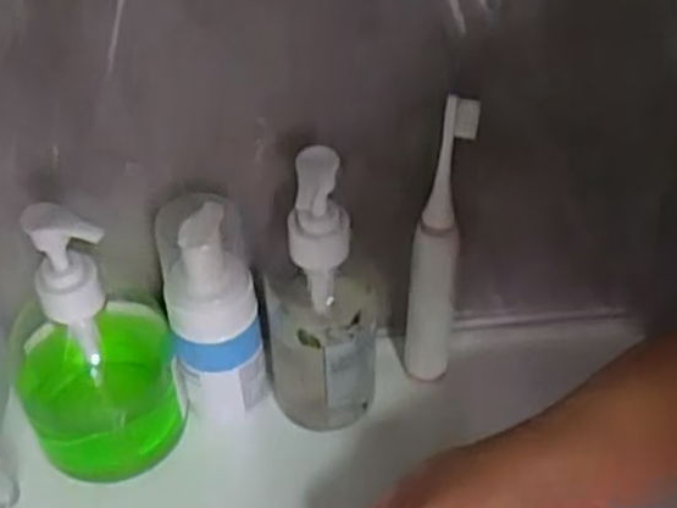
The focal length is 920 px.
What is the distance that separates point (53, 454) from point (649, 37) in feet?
1.242

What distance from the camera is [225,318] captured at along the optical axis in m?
0.471

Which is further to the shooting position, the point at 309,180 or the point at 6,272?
the point at 6,272

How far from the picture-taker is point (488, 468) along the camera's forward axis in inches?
15.42

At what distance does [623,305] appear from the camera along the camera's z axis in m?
0.569

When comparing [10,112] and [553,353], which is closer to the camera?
[10,112]

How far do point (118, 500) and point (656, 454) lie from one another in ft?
0.956

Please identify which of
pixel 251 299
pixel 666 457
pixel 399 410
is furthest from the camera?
pixel 399 410

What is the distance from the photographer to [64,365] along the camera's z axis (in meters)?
0.514

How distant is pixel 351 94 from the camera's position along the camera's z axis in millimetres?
452

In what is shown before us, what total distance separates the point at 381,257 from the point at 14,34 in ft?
0.745

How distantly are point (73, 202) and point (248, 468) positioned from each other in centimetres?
18.4

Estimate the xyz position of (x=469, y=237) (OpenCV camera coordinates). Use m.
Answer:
(0.075, -0.009, 0.524)

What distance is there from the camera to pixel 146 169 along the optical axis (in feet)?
1.546

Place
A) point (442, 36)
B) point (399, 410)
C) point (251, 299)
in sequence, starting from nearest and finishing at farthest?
point (442, 36) → point (251, 299) → point (399, 410)

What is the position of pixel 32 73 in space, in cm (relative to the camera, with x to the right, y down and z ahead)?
(-14.0, -8.2, 42.3)

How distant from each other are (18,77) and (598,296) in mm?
353

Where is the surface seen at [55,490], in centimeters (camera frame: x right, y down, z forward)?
(-15.3, 12.7, 49.9)

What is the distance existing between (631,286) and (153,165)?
0.293 m

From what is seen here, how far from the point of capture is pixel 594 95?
0.471m

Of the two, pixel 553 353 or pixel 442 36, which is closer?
pixel 442 36

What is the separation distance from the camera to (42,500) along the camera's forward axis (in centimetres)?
49.3

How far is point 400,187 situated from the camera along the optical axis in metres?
0.500
